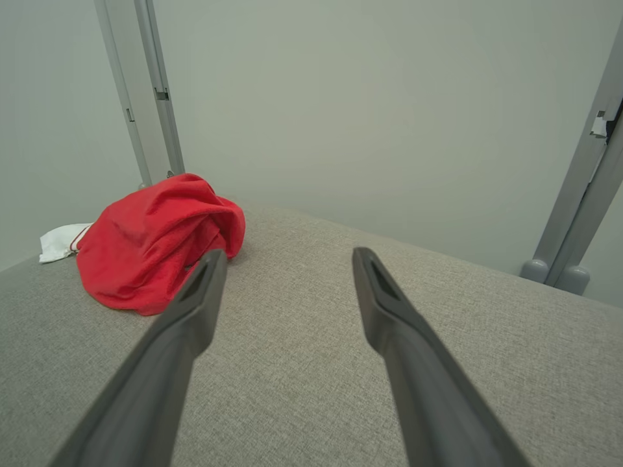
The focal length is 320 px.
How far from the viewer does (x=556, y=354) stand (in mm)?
250

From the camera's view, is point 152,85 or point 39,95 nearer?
point 39,95

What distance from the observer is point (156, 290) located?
266 mm

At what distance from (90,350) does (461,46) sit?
601mm

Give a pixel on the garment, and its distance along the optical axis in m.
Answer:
(155,243), 0.273 m

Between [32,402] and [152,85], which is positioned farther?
[152,85]

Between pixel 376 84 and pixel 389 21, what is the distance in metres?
0.095

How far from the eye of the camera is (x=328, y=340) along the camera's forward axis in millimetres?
250

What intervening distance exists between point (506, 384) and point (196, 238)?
271mm

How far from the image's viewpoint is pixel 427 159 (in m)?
0.582

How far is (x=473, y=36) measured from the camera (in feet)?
1.568

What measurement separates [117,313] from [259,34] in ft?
1.920

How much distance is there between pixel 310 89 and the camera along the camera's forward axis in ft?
2.030

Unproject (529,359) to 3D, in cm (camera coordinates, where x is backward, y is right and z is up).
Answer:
(-24.4, 15.7, -9.1)

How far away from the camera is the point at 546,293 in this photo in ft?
1.045

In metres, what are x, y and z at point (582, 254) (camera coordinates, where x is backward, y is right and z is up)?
(-0.543, 0.431, -0.034)

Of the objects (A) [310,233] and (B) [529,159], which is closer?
(A) [310,233]

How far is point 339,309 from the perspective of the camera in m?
0.279
